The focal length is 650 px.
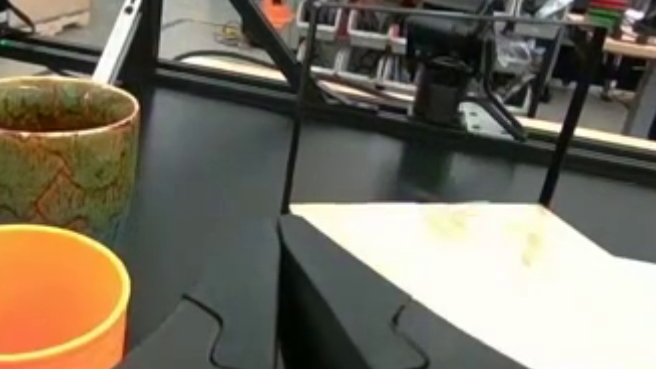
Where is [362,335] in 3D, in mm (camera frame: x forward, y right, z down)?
(68, 3, 15)

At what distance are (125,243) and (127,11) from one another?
0.385 m

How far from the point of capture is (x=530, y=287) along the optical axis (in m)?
0.403

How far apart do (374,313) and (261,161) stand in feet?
1.813

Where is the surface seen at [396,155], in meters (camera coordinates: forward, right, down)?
(0.697, 0.067, -0.031)

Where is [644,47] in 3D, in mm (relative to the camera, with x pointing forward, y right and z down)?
(2353, 1038, -466)

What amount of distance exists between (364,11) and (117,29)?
1.755 metres

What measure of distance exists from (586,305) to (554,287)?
1.9 centimetres

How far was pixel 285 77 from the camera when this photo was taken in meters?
0.774

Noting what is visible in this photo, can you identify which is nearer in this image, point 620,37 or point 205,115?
point 205,115

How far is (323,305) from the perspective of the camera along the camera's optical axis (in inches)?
3.03

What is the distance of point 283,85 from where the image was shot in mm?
796

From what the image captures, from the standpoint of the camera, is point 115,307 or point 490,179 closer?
point 115,307

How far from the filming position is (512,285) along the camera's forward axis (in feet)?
1.318

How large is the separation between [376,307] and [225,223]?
43.0 cm

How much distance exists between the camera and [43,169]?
31.8 centimetres

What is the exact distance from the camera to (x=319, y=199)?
1.856ft

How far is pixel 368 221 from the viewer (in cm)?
44.3

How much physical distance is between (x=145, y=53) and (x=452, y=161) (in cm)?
37.8

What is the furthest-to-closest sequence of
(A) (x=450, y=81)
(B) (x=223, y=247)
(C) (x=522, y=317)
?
(A) (x=450, y=81) > (B) (x=223, y=247) > (C) (x=522, y=317)

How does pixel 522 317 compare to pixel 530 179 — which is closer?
pixel 522 317

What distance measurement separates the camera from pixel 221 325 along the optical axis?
6.7cm

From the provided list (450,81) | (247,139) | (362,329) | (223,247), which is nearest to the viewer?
(362,329)
